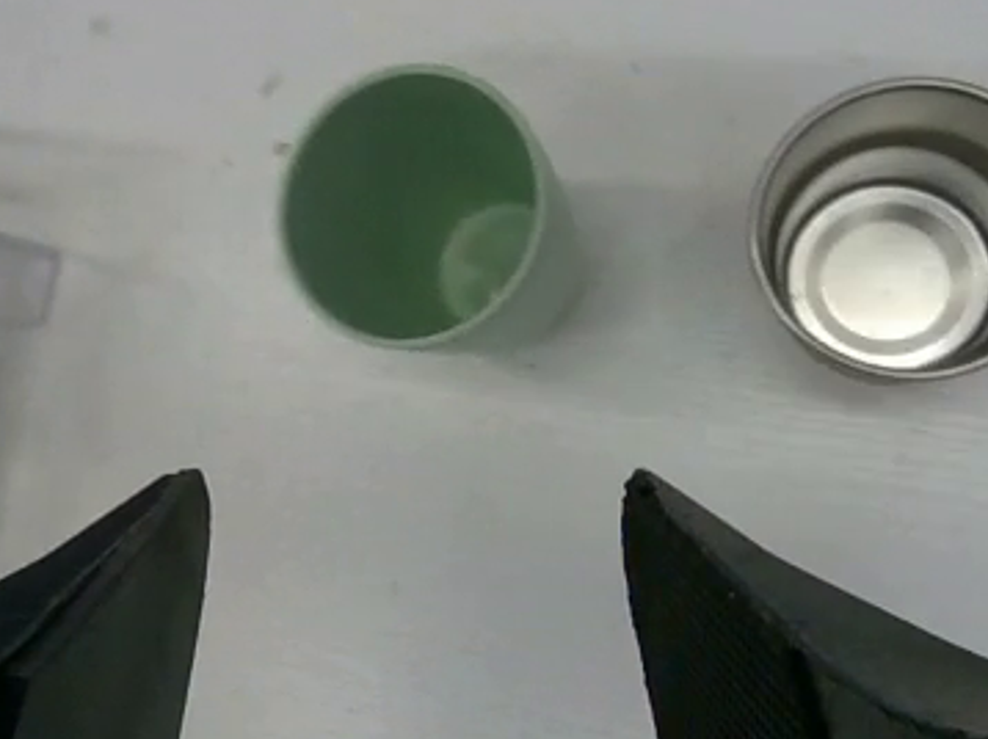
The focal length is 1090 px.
Q: To narrow the gap between the silver cup at 914,230 and the green cup at 426,210 by nudging only the green cup at 426,210, which side of the green cup at 426,210 do you touch, right or left, in the camera's view?
A: left
Q: To switch this shot from landscape to portrait, suppose you rotate it a quarter turn to the right, clockwise. Would the silver cup at 914,230 then sit below or above the green cup at 426,210?
A: below
